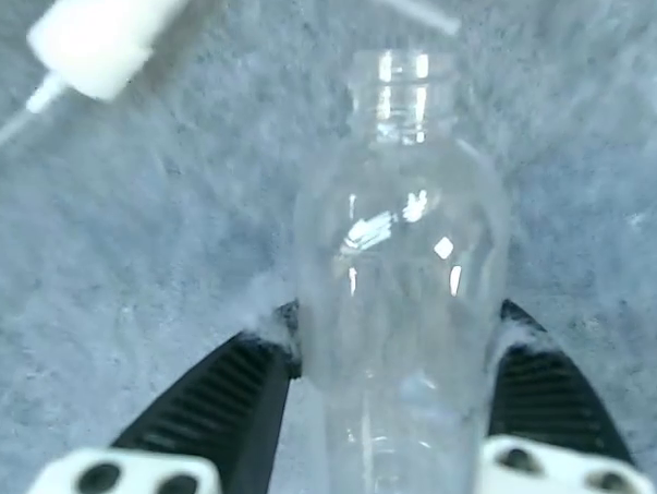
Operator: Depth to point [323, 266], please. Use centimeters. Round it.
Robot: 15
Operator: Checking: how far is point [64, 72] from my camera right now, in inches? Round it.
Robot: 4
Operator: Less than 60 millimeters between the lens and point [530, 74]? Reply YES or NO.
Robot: NO
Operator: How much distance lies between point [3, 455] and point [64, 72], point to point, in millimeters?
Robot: 190
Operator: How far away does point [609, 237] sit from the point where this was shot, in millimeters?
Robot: 151
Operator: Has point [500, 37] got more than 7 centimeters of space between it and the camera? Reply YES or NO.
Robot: YES
